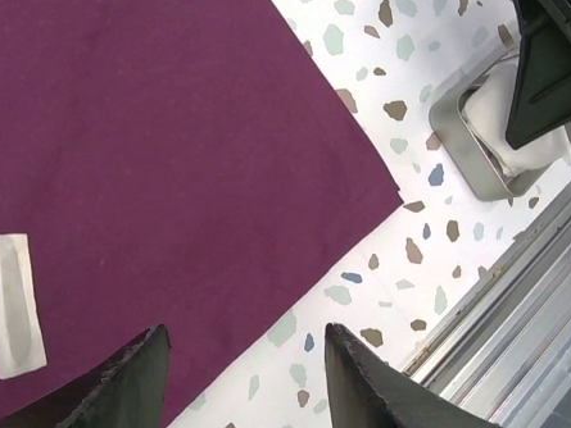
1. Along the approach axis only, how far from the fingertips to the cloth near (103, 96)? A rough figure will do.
About 6 inches.
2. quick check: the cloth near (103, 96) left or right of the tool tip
Left.
